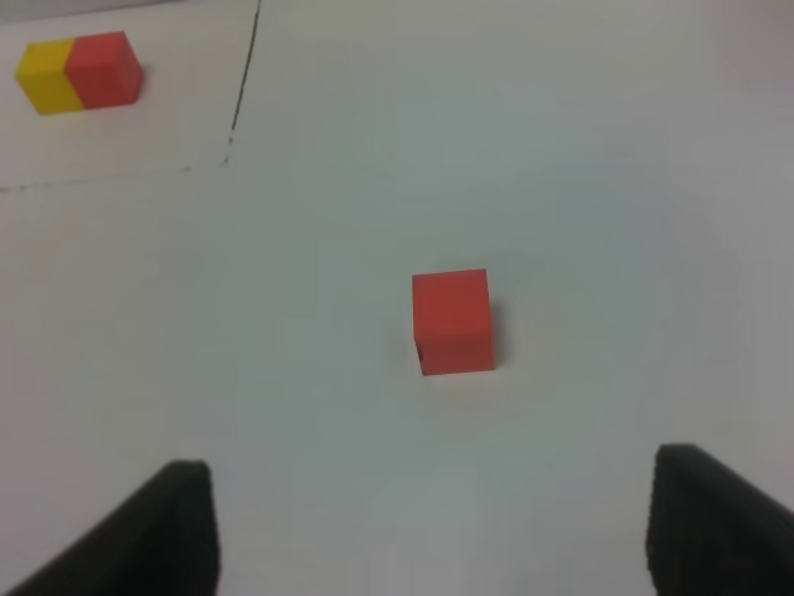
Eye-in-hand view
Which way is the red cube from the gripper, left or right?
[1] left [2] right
2
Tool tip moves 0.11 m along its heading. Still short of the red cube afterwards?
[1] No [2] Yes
2
